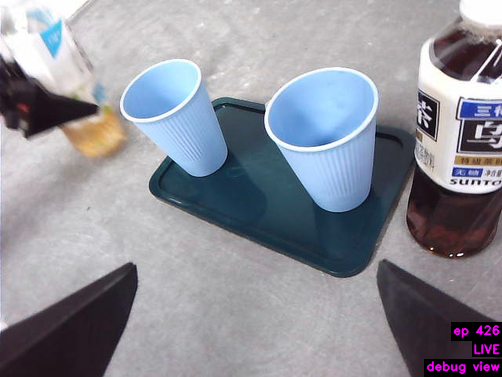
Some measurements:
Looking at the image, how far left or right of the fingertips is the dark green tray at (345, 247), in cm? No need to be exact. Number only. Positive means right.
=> 8
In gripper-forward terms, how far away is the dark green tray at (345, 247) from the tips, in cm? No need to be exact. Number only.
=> 16
